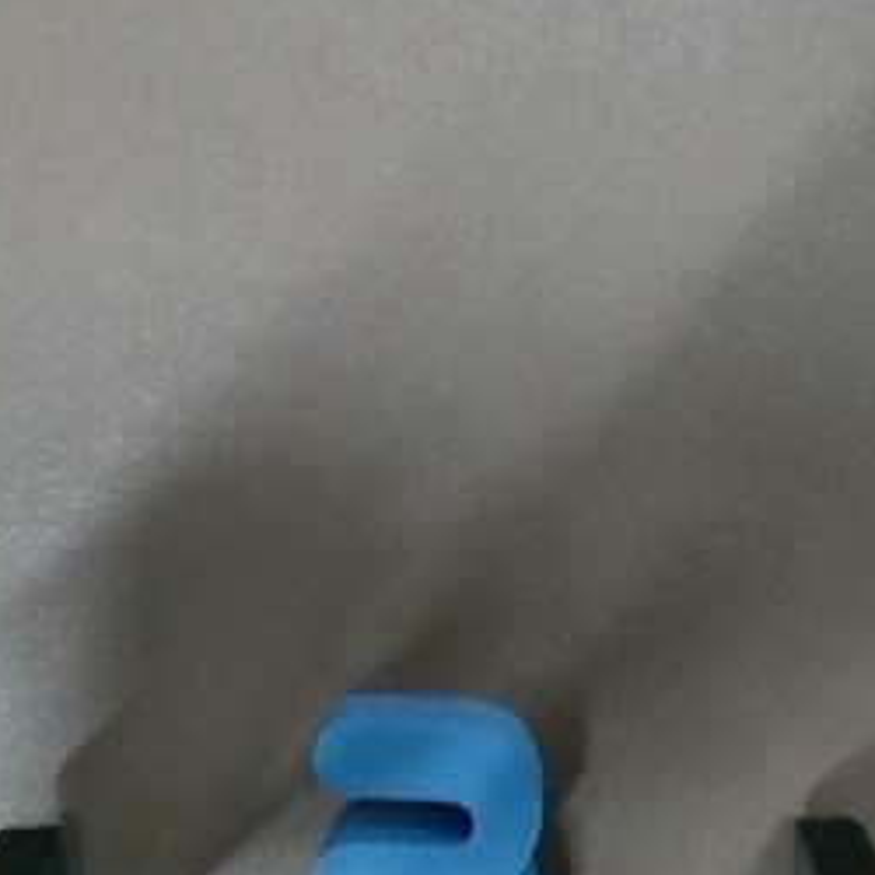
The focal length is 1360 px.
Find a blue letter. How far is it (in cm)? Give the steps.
Position in the image: (432, 869)
Endpoints: (316, 868), (540, 868)
Size in the image = 540 - 316 = 224 px
True size ~ 2.4 cm
Distance from the camera = focal length * true size / size in the image = 1360 * 2.4 / 224 = 14.6 cm
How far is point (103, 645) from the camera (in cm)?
14.9
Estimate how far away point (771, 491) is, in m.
0.143
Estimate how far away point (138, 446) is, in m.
0.145
